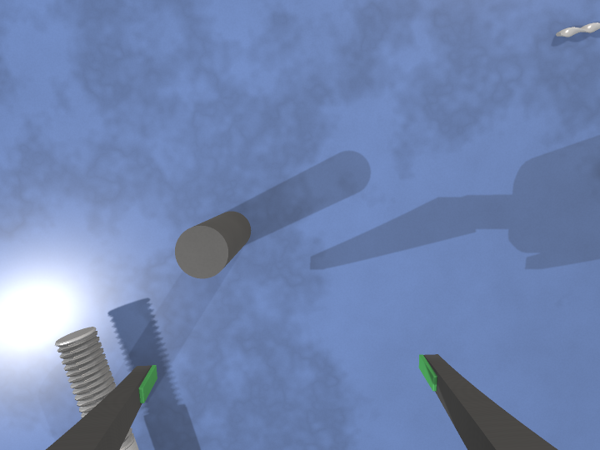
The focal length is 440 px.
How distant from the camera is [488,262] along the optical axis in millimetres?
239

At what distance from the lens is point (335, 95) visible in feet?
0.76

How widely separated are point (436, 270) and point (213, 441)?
158mm

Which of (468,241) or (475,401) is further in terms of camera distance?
(468,241)

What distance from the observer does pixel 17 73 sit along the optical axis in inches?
9.14

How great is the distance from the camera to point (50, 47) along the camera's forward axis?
230 mm

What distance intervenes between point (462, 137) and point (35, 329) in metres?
0.26

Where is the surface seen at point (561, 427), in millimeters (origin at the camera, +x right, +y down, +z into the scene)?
(146, 113, 249)

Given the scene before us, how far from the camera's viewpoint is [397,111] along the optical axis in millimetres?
231

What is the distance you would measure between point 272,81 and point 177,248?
10.8 centimetres

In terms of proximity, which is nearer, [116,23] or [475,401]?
[475,401]

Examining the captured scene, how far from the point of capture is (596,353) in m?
0.24

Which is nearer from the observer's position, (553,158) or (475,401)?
(475,401)

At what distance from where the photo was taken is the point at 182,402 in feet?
0.82

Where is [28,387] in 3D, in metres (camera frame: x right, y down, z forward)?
(-0.154, 0.092, 0.252)

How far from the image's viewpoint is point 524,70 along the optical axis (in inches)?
8.96

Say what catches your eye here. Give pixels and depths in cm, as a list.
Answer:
- cylinder (212, 244): 17.1 cm

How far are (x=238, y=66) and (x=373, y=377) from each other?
0.18 meters
